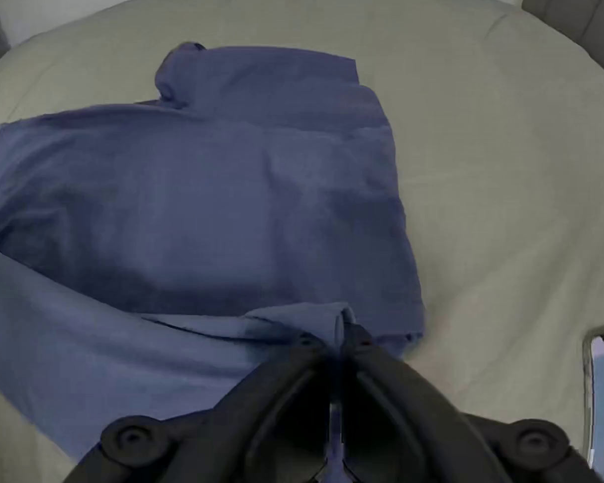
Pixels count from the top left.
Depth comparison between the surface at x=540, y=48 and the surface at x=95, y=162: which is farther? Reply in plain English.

Farther: the surface at x=540, y=48

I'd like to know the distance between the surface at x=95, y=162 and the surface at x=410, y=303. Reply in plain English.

It comes to 291 mm.

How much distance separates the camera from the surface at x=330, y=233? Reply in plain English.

The depth is 178 mm.

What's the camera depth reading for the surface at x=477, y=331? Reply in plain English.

The surface at x=477, y=331 sits about 151 mm away.

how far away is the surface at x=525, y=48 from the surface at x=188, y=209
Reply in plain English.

Straight line: 541 mm.

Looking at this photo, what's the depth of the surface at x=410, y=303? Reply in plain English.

Approximately 158 mm.

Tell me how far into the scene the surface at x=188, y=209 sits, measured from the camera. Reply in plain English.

It's 197 mm away.

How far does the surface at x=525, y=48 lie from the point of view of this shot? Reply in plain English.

It's 286 mm away.

